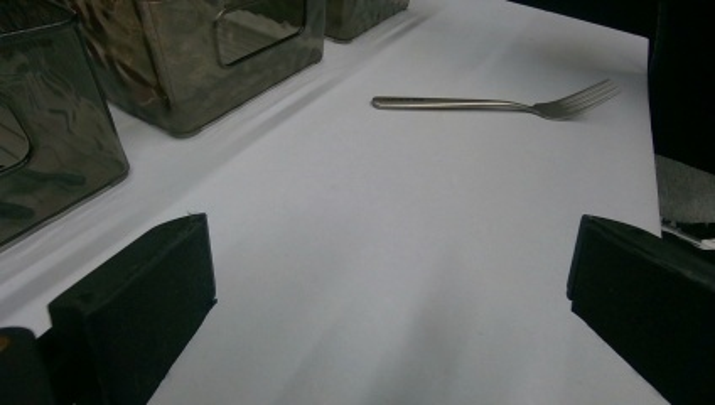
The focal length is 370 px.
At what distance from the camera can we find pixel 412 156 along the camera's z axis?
232 mm

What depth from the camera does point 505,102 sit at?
28.3 cm

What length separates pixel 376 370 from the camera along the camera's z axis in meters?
0.138

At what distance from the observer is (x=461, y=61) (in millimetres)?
338

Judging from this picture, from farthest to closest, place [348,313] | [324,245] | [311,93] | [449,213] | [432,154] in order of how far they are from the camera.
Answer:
[311,93]
[432,154]
[449,213]
[324,245]
[348,313]

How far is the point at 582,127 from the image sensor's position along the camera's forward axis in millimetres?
283

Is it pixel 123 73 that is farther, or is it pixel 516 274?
pixel 123 73

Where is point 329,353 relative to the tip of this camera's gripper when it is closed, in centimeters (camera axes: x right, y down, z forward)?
(-2.0, 5.0, 2.7)

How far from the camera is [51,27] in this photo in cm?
13.3

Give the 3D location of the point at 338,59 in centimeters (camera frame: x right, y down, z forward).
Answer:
(-1.7, -12.1, 30.9)

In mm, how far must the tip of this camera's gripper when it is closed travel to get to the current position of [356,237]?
69

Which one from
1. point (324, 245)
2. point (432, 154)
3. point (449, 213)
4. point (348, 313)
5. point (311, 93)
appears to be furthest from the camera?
point (311, 93)

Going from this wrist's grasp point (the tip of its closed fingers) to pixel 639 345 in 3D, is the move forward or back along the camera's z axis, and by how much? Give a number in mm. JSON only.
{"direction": "back", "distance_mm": 45}

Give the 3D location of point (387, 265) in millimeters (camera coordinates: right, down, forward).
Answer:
(14, 29, 172)

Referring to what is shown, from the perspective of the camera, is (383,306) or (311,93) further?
(311,93)

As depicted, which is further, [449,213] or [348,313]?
[449,213]

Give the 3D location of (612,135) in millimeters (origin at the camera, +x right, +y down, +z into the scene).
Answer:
(196, -52, 279)

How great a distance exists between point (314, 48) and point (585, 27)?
0.370 m

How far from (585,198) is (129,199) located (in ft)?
0.844

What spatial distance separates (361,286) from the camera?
163 mm

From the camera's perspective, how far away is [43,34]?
131 millimetres

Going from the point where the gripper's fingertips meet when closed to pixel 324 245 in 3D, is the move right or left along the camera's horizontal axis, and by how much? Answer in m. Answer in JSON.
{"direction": "left", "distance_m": 0.025}

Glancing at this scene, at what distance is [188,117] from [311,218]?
0.314 feet

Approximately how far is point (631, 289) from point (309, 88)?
9.58 inches

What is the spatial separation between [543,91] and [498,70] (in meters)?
0.046

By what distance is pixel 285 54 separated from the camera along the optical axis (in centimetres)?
25.8

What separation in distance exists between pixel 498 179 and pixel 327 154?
10.6cm
